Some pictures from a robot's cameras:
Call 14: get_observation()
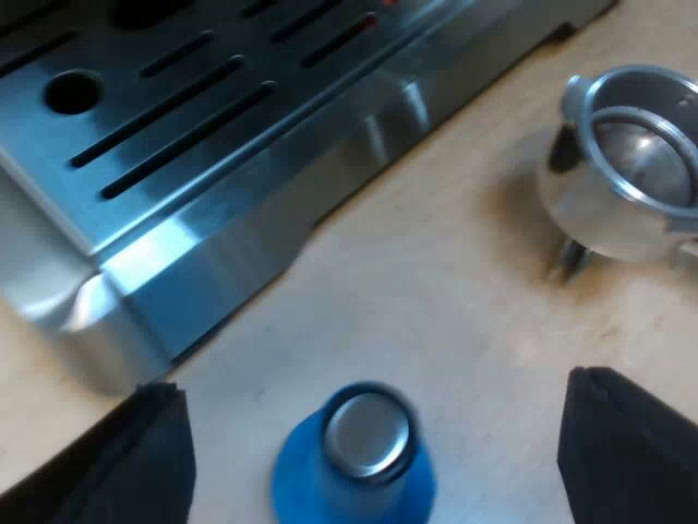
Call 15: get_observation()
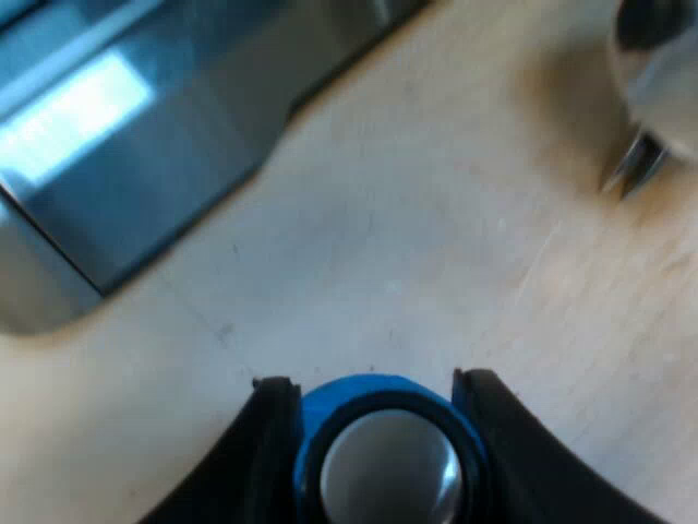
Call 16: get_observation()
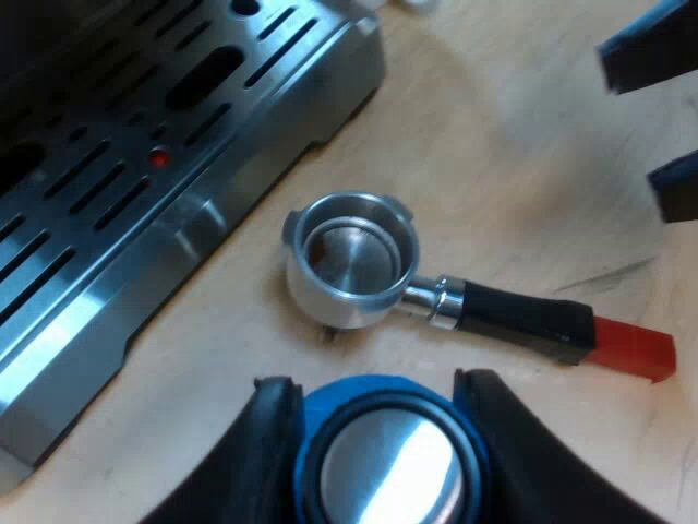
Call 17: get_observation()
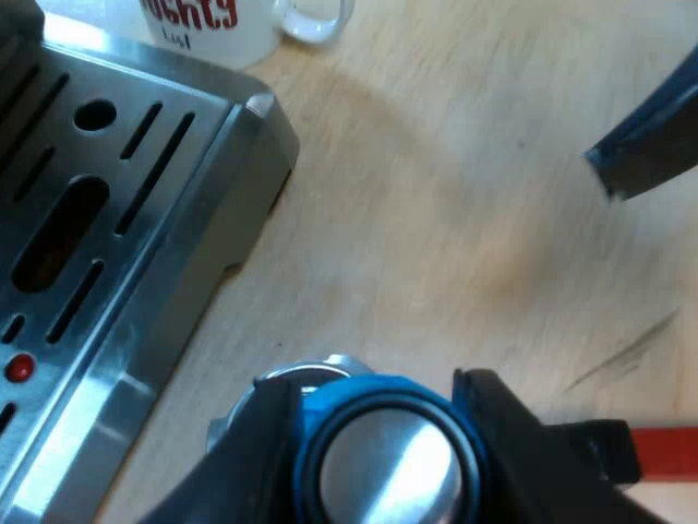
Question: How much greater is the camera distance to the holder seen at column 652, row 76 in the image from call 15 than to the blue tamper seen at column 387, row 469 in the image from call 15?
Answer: 0.066 meters

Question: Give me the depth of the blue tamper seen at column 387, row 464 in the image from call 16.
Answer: 0.084 meters

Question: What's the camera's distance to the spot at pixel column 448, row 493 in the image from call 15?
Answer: 0.078 meters

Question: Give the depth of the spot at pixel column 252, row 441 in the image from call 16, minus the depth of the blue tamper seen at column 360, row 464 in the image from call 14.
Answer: -0.056 meters

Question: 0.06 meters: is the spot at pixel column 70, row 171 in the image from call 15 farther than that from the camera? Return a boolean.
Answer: True

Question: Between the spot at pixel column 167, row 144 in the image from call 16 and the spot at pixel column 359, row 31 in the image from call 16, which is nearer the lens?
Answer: The spot at pixel column 167, row 144 in the image from call 16

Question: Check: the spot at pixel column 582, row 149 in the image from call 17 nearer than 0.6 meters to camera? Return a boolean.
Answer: True

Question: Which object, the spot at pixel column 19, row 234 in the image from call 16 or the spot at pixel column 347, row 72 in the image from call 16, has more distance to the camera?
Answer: The spot at pixel column 347, row 72 in the image from call 16

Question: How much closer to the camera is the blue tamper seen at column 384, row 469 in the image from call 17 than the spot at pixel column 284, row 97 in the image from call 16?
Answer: 0.269 meters

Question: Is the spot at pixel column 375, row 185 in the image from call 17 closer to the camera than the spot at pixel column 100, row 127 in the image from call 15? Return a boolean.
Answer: False

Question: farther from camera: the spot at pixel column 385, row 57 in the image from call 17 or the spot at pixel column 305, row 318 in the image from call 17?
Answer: The spot at pixel column 385, row 57 in the image from call 17

